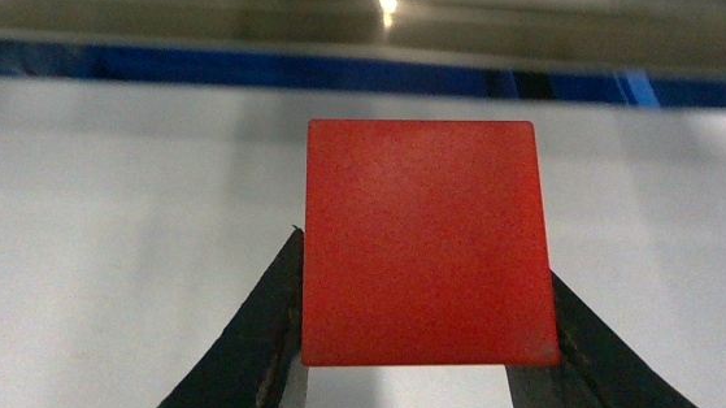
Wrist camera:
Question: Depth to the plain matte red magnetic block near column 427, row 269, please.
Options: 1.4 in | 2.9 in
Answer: 2.9 in

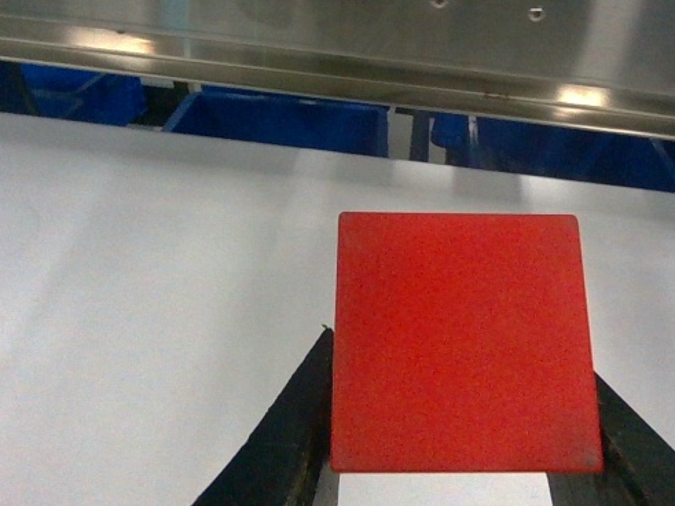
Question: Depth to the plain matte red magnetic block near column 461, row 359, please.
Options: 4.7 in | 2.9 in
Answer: 2.9 in

